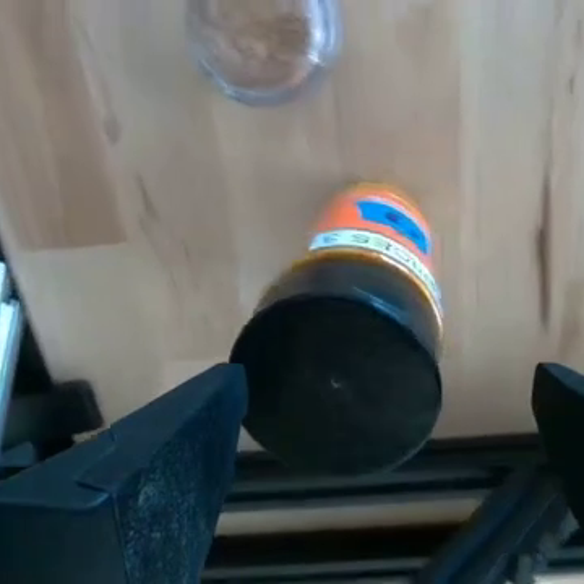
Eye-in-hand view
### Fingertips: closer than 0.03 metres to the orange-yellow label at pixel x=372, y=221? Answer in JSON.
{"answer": false}

